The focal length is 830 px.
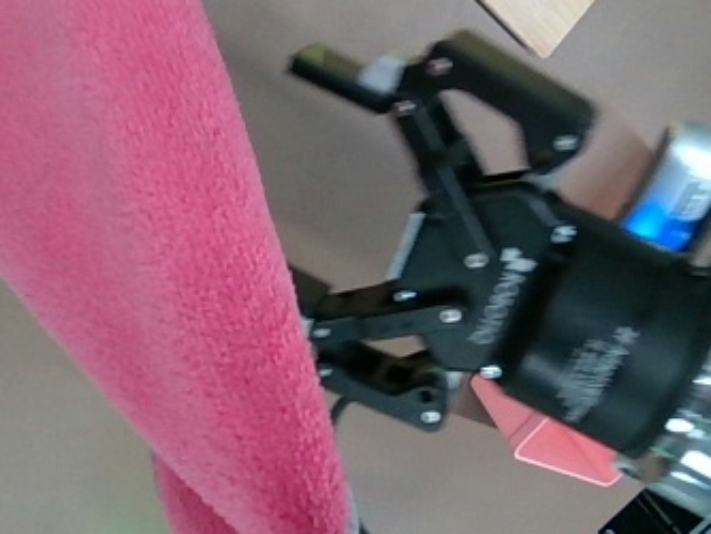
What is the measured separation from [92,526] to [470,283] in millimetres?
564

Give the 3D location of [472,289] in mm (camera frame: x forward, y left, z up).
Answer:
(303, -43, -9)

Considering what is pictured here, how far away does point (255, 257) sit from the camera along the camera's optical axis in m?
0.153

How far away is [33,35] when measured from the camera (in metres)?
0.167

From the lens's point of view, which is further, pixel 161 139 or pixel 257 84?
pixel 257 84

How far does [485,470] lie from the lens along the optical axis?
1.036m

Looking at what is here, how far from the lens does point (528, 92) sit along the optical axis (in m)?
0.297

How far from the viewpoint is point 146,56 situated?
0.157 m

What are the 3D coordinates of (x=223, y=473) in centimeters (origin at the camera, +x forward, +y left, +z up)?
(15.0, 2.4, -3.8)

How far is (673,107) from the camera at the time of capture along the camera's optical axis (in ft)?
2.499

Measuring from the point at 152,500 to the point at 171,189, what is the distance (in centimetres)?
66.4

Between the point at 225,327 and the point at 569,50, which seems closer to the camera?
the point at 225,327

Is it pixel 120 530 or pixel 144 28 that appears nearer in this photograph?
pixel 144 28

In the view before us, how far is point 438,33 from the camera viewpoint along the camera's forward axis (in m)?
0.590

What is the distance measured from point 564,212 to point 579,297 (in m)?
0.033

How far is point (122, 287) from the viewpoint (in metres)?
0.158

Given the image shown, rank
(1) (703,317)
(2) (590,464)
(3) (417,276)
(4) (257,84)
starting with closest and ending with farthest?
(1) (703,317)
(3) (417,276)
(4) (257,84)
(2) (590,464)

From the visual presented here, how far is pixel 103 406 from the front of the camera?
65.6cm

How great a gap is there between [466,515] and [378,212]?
58.0cm

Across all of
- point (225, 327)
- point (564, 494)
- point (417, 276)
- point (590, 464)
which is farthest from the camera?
point (564, 494)

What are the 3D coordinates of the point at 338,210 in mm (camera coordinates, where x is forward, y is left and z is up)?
(645, 13, 43)

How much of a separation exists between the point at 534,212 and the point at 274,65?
0.973ft

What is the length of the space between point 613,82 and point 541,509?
0.712 m
